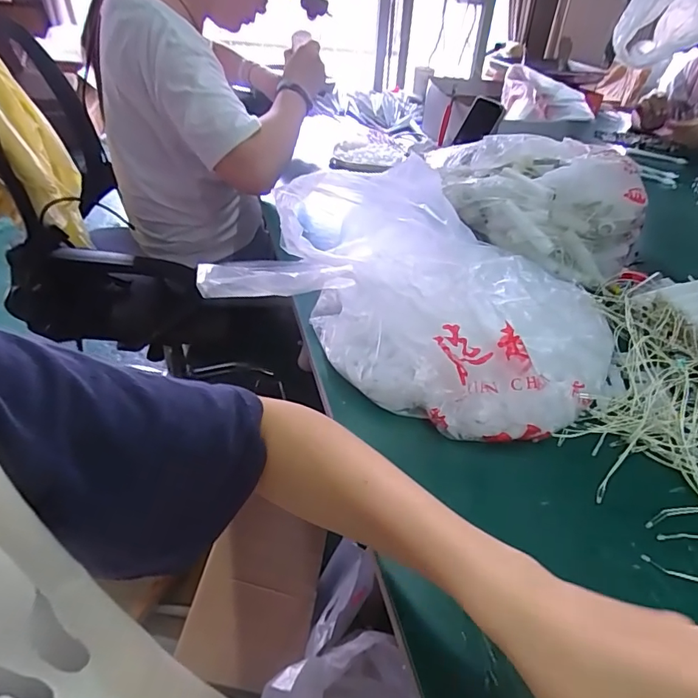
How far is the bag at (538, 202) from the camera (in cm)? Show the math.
Edges: (432, 153), (634, 252)
Physical span ≈ 31.6 cm
Span in the image = sqrt((634 - 432)^2 + (252 - 153)^2) = 225 px
Focal length ≈ 480 px
Depth = focal length * physical span / span in the image = 480 * 31.6 / 225 = 67.4 cm
